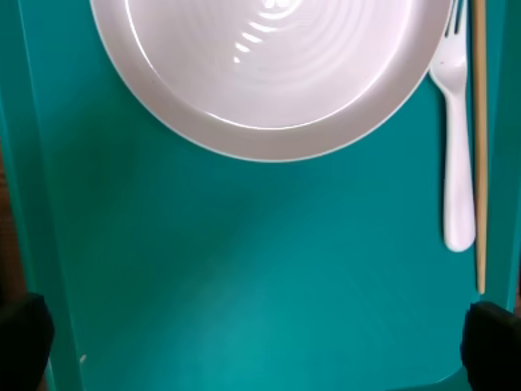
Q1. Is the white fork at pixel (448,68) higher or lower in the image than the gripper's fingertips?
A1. Higher

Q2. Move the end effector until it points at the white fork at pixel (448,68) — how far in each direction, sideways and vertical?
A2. 11.1 cm to the right, 1.1 cm up

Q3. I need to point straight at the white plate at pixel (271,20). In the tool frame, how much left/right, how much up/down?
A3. 0.7 cm to the right, 3.8 cm up

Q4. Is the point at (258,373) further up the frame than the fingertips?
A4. No

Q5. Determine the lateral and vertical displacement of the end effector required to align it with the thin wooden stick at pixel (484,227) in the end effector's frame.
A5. 14.9 cm to the right, 9.0 cm down

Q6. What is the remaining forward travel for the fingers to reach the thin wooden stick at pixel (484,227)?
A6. 16.5 cm

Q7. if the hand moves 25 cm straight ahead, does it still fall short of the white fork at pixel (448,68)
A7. No

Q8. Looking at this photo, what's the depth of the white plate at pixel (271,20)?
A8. 23.6 cm

